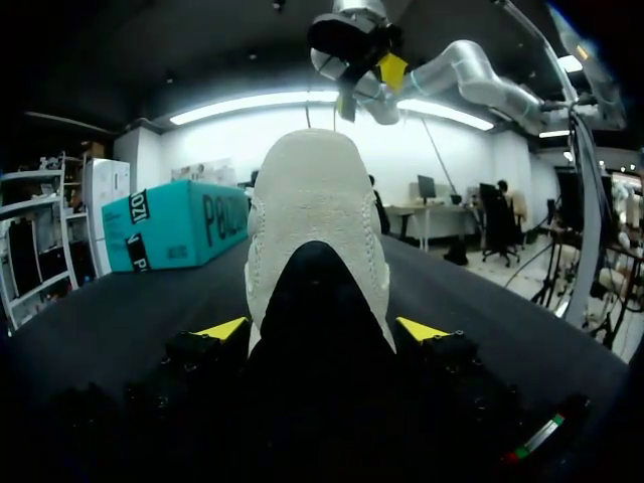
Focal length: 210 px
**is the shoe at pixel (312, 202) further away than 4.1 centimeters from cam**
Yes.

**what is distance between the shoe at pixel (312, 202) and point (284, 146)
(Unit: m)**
0.026

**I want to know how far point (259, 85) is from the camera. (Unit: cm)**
234.3

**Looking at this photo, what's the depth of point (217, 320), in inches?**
6.4

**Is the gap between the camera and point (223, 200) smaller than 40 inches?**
Yes.

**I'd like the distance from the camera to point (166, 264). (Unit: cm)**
32.1

